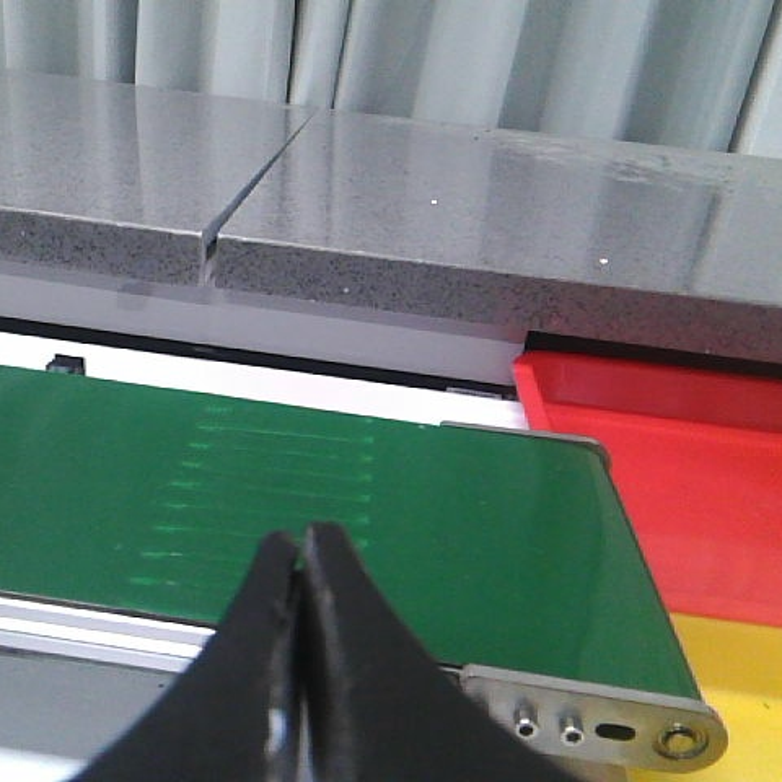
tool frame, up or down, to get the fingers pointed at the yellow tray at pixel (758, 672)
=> Down.
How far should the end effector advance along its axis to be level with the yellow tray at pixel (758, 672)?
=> Roughly 17.4 cm.
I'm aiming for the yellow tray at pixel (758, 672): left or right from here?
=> Right.
